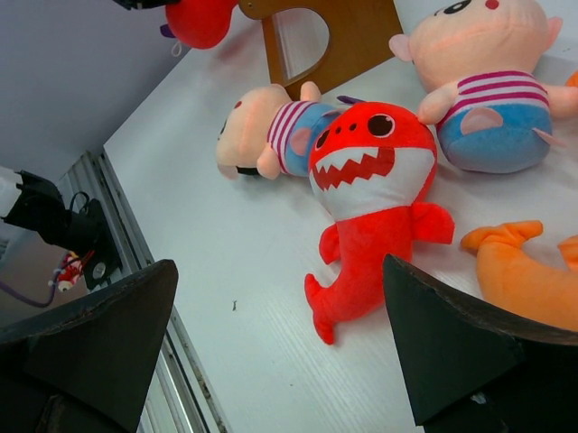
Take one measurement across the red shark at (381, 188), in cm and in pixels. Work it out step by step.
Real span ≈ 17.5 cm
Edge pixels: (377, 308), (385, 104)
Apparent span = sqrt((385 - 377)^2 + (308 - 104)^2) = 204 px
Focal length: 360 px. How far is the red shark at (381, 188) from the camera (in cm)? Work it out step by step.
Distance = focal length * real span / apparent span = 360 * 17.5 / 204 = 30.9 cm
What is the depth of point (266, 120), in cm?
40.7
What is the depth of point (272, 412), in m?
0.34
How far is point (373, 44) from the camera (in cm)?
43.9
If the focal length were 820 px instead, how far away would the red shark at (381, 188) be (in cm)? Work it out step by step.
Distance = focal length * real span / apparent span = 820 * 17.5 / 204 = 70.3 cm
